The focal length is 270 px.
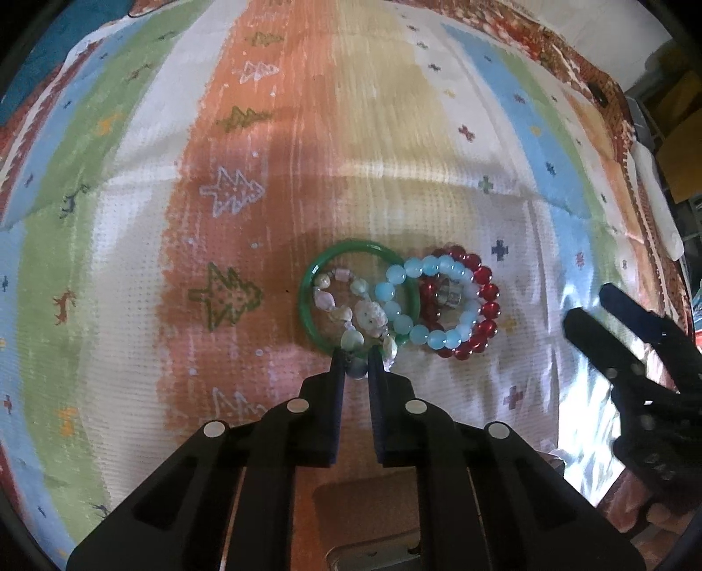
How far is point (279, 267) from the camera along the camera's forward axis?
5.89 inches

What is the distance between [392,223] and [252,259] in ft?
0.30

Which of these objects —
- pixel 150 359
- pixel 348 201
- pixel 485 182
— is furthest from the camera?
pixel 485 182

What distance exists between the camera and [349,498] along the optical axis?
5.22 inches

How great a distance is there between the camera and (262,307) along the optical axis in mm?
143

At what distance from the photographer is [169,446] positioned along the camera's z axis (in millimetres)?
107

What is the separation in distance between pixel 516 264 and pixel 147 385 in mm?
269

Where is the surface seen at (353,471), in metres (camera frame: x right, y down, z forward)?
(-0.001, 0.112, 0.139)

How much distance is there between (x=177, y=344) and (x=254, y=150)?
0.433 feet

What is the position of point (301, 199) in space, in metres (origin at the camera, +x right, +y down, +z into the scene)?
(-0.034, -0.056, 0.159)

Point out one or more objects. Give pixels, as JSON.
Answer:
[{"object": "green bangle", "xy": [306, 281]}, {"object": "shell bracelet", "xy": [346, 314]}, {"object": "silver ring", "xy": [449, 295]}, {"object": "red bead bracelet", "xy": [491, 291]}, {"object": "pale blue bead bracelet", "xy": [420, 302]}]

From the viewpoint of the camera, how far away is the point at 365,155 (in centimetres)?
17.4

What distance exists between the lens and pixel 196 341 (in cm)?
12.6

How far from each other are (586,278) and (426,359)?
0.762 feet

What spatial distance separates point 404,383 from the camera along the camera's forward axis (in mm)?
93

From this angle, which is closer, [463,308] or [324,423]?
[324,423]

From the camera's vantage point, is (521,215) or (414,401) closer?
(414,401)

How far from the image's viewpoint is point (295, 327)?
14.6 centimetres
